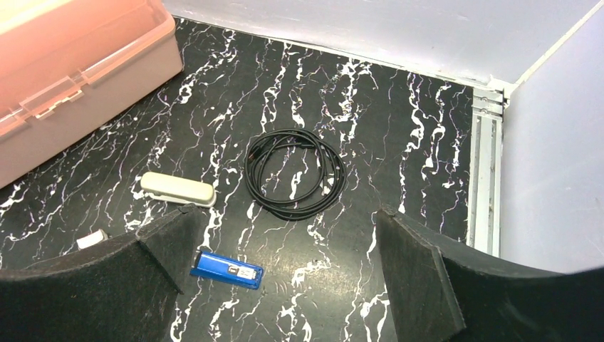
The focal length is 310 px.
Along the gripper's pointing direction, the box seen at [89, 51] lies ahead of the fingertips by 33 cm.
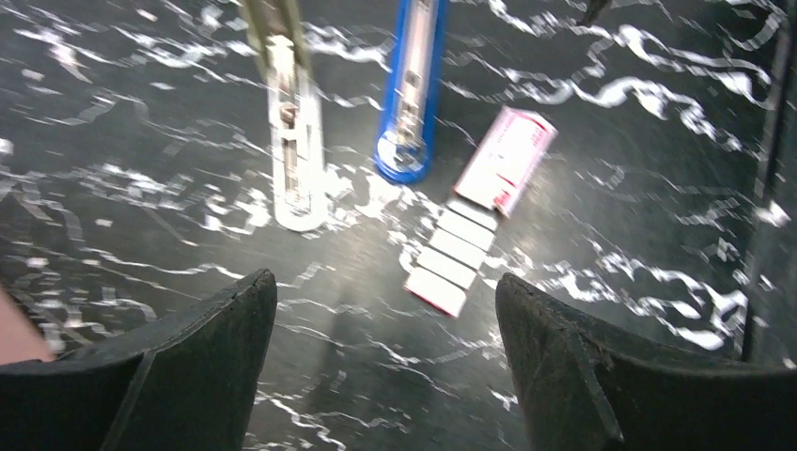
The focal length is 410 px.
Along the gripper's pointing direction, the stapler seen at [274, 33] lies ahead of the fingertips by 15 cm.
